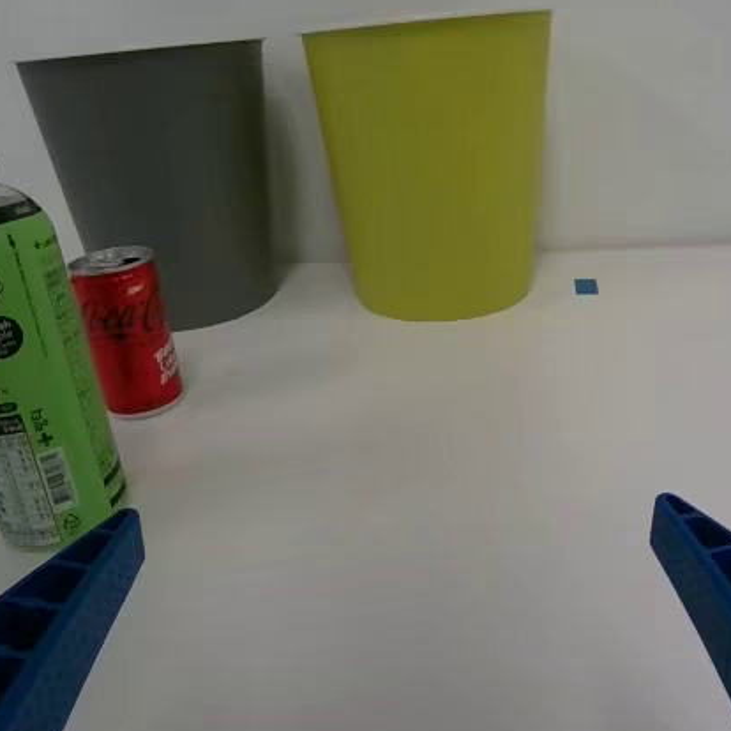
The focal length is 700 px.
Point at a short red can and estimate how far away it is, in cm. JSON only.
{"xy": [128, 332], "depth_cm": 43.4}
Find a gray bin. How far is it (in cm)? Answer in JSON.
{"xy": [159, 175], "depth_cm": 53.7}
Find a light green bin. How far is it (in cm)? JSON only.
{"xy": [435, 158], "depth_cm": 51.0}
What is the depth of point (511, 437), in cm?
40.6
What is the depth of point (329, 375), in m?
0.499
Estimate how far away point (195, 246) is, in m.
0.572
